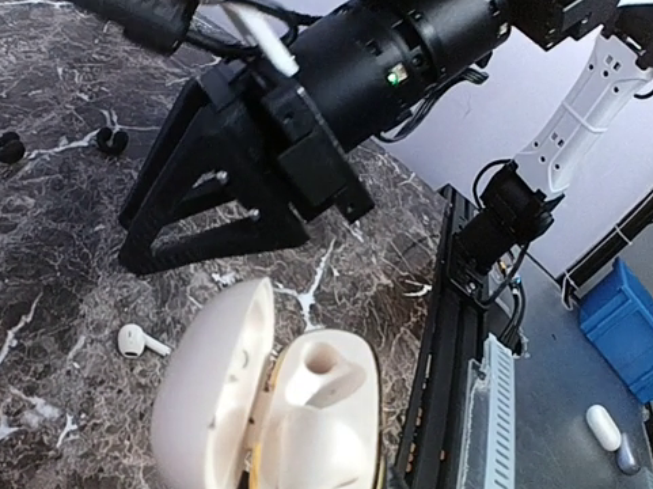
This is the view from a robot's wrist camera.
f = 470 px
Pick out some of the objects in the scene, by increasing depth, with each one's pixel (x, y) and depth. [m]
white wireless earbud: [133, 341], 0.237 m
black ear tip: [110, 143], 0.347 m

